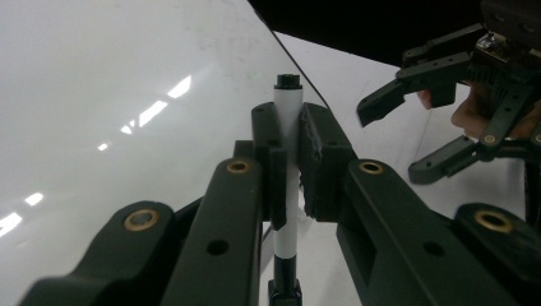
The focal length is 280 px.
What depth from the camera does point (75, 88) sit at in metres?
0.172

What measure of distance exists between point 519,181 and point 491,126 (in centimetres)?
19.2

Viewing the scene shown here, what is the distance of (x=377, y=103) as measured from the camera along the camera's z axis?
0.248m

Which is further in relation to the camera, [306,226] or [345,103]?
[345,103]

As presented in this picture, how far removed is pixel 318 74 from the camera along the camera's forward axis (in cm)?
42.6

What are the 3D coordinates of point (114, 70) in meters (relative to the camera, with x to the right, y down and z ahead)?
(-0.106, -0.056, 0.187)

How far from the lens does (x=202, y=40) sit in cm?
23.1

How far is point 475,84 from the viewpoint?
21.5 cm

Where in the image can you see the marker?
(289, 120)

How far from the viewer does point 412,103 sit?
0.384m

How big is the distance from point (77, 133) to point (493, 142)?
257 millimetres

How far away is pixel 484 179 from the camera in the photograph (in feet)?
1.007

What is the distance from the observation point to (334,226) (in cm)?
26.2

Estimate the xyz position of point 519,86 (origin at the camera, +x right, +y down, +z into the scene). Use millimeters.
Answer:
(158, -43, 174)

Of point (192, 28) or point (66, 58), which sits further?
point (192, 28)

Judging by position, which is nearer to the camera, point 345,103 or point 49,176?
point 49,176

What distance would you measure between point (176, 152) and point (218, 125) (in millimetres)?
41

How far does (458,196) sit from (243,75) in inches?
10.01
